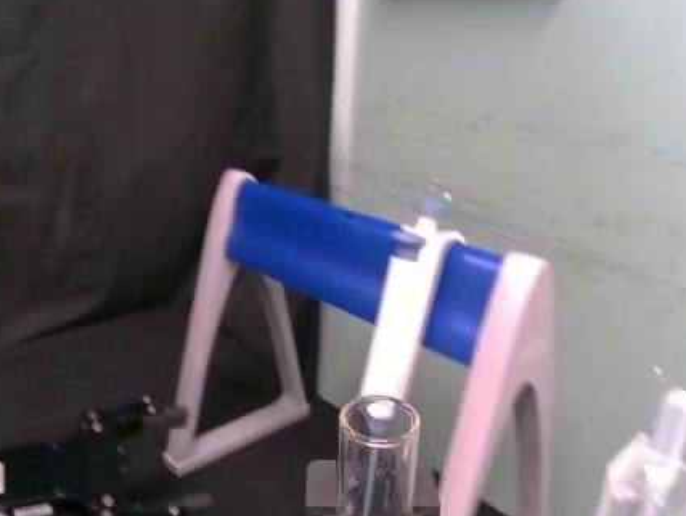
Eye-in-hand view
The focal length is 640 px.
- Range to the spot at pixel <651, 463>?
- 331 mm.
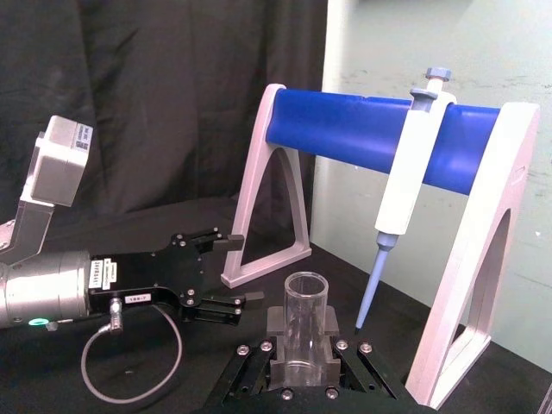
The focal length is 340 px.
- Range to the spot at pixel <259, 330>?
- 415 mm.
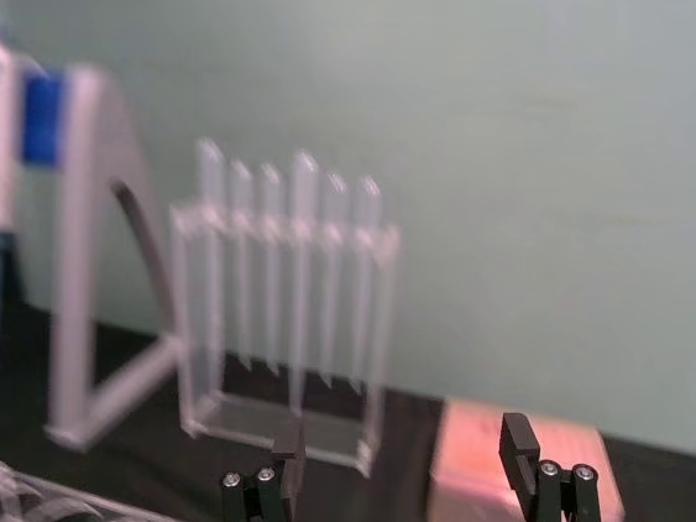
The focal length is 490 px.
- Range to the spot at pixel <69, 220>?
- 355 mm.
